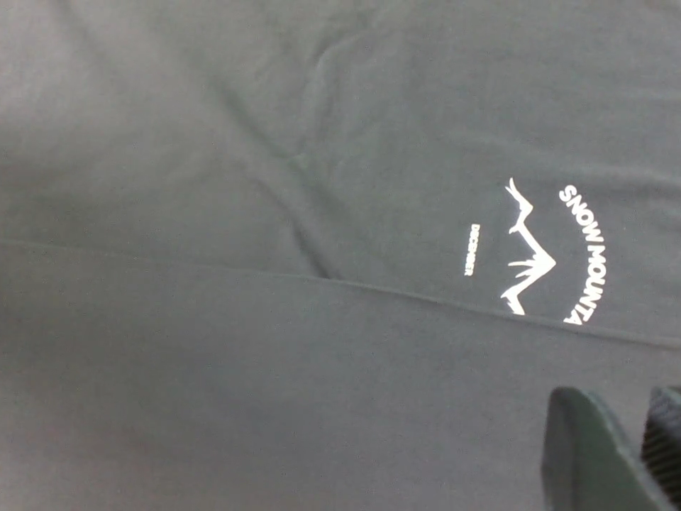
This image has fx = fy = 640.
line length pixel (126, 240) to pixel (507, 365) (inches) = 8.6
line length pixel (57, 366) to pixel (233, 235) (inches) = 4.5
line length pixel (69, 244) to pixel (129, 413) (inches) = 4.0
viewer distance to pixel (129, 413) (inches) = 13.4
